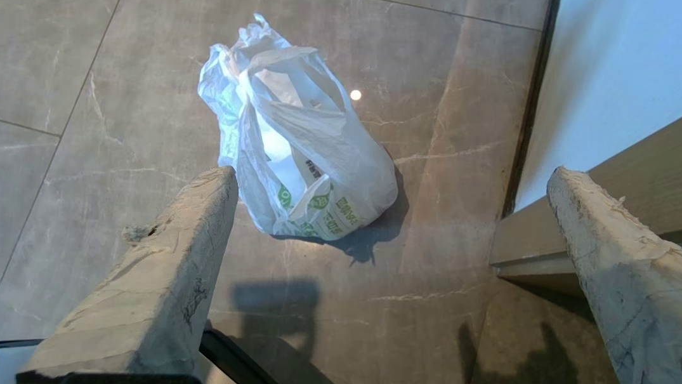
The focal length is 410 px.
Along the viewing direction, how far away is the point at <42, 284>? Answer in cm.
76 centimetres
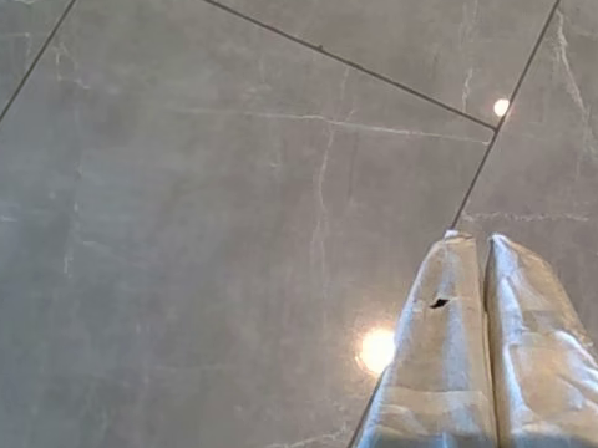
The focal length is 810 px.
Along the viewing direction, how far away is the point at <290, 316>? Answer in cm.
73 centimetres
